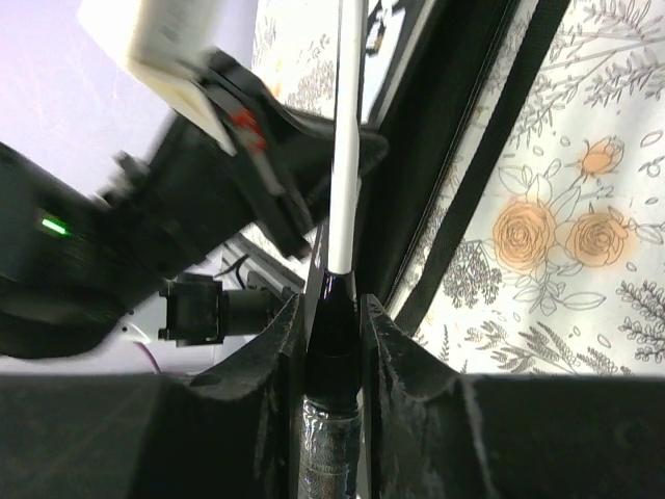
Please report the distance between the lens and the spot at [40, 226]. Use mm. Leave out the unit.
164
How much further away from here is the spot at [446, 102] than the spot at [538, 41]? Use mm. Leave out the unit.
37
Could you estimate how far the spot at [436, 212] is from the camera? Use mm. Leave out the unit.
285
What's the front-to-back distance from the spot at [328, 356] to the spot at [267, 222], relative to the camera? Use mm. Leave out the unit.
76
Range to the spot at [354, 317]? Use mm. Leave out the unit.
128
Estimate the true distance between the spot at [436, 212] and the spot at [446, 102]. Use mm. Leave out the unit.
73
